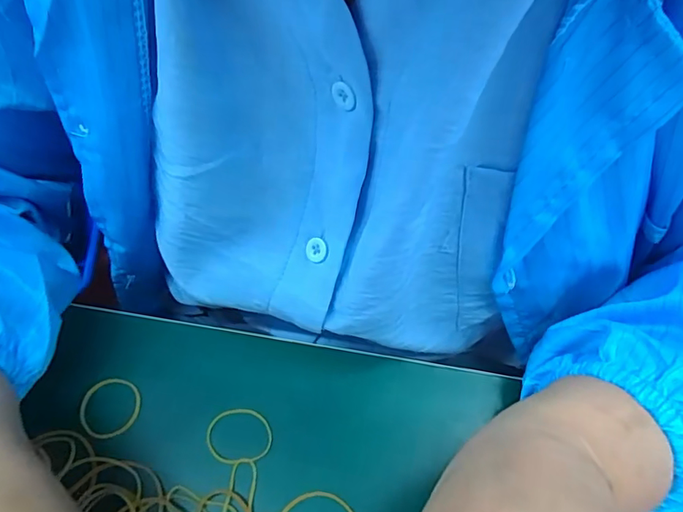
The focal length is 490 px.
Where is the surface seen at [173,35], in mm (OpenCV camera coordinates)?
(-66, -87, 192)

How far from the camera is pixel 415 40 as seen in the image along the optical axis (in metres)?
0.173

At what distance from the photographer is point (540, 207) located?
197mm

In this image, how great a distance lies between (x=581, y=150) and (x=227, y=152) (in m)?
0.148

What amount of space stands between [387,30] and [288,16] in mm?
42

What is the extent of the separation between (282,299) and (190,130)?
0.094 meters

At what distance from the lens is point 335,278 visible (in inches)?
9.31

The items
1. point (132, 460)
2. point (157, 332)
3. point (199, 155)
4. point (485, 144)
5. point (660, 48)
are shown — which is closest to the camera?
point (660, 48)

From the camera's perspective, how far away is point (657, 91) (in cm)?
15.6

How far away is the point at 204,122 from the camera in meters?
0.214

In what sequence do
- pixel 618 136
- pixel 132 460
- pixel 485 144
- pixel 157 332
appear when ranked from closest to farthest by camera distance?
1. pixel 618 136
2. pixel 485 144
3. pixel 132 460
4. pixel 157 332

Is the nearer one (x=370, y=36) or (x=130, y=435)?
(x=370, y=36)

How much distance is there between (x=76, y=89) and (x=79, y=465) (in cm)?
18.8

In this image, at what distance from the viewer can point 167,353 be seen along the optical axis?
283 millimetres

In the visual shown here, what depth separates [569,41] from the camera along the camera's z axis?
156 millimetres

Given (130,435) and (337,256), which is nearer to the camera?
(337,256)

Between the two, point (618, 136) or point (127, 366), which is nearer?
point (618, 136)

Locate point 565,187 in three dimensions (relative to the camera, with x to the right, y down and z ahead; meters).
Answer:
(0.086, -0.026, 0.189)

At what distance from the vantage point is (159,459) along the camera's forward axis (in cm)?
25.6

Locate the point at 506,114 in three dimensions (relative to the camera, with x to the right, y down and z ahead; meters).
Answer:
(0.062, -0.053, 0.185)

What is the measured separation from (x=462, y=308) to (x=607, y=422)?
9.6 cm

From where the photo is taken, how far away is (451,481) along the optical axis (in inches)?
5.79

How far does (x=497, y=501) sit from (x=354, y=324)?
120mm
